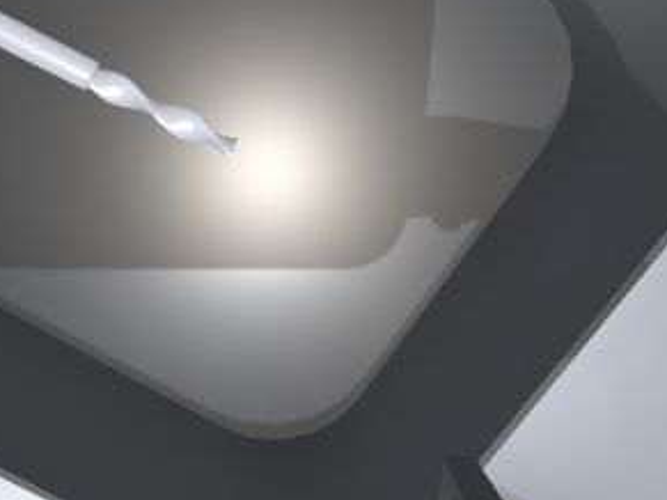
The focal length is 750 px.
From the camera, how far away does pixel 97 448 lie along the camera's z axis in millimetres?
184

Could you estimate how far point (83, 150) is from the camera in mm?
205

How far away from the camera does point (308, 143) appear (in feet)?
0.700

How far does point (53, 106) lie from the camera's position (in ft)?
0.656

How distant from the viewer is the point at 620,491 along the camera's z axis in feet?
0.867
